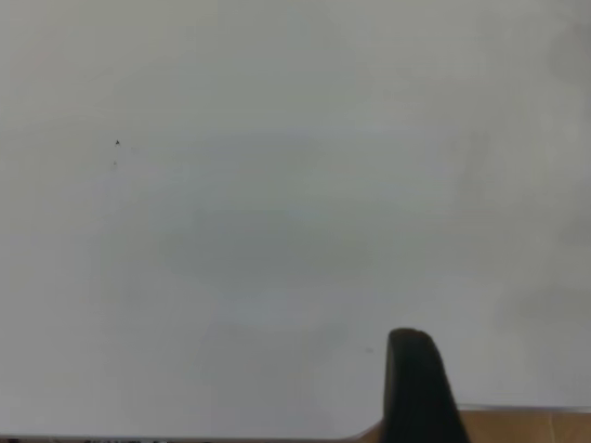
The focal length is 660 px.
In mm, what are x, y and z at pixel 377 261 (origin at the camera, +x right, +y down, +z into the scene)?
(63, 31, 508)

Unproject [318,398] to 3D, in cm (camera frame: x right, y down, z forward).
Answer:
(1.6, 12.3, 46.3)

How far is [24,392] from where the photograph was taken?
1.524 feet

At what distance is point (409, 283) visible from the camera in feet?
1.639

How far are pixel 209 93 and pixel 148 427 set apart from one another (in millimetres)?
280

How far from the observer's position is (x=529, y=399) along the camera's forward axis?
1.519ft

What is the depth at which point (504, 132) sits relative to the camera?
0.559m

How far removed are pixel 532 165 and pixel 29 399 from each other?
0.421m

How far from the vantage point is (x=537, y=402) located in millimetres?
462

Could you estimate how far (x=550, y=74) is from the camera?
58.5cm

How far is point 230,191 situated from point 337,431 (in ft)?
0.667

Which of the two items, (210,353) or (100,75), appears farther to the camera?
(100,75)

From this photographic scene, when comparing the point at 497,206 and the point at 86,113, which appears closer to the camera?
the point at 497,206

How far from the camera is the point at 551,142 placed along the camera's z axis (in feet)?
1.818

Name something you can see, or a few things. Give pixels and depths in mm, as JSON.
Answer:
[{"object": "table", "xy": [265, 173], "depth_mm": 541}]

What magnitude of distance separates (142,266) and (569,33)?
429 millimetres

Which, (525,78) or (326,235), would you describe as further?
(525,78)

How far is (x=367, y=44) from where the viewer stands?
0.599 m
